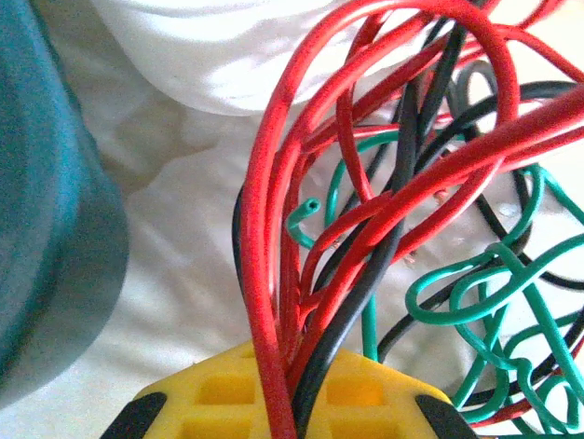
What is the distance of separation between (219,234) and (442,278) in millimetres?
74

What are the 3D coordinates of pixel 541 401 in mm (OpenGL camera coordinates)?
(72, -53, -106)

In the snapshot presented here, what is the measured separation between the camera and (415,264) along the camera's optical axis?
121mm

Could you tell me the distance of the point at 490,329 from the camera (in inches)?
4.40

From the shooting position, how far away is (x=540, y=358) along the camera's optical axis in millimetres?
117

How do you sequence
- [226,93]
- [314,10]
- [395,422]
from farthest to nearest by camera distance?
[226,93] > [314,10] > [395,422]

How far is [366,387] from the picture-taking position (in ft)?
0.230

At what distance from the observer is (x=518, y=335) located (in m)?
0.116

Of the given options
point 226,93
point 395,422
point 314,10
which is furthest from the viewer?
point 226,93

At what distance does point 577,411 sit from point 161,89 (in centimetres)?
16.2

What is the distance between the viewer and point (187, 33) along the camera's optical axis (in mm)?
79

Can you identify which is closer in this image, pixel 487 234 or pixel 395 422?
pixel 395 422

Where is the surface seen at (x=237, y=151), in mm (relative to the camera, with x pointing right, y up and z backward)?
(-19, 23, -125)

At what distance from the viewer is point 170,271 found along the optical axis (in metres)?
0.114

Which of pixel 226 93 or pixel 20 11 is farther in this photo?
pixel 226 93

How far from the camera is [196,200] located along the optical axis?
0.120m

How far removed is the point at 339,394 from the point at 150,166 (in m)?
0.092

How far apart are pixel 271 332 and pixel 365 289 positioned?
0.057 feet

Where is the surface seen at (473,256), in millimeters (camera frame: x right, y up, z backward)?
(61, -13, -123)

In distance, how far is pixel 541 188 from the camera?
0.412 ft

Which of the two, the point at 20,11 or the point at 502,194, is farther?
the point at 502,194

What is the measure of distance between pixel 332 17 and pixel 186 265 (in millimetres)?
82

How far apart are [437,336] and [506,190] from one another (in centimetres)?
5.7
